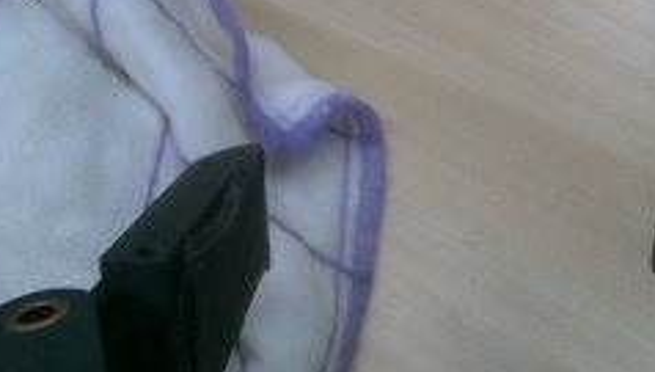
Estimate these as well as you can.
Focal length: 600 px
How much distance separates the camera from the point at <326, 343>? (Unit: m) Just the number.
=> 0.147
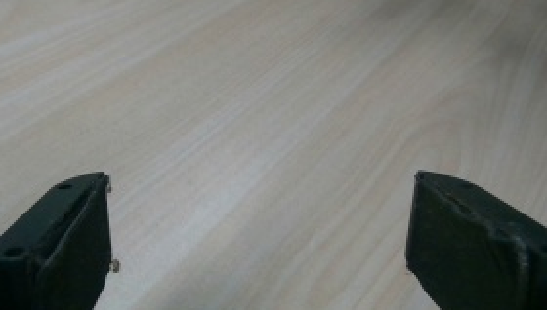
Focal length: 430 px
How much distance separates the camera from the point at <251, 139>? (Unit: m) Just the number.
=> 0.182
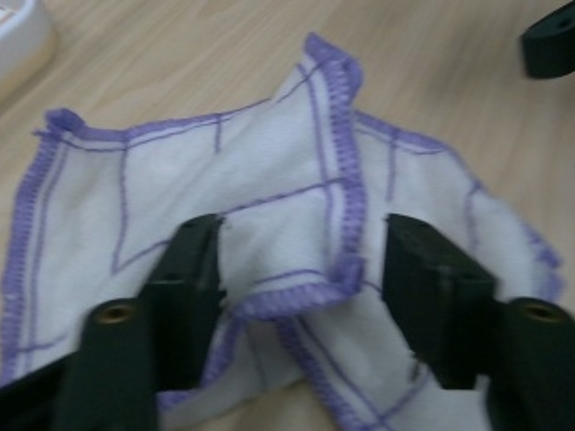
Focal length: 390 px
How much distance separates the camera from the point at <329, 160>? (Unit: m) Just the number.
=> 0.100
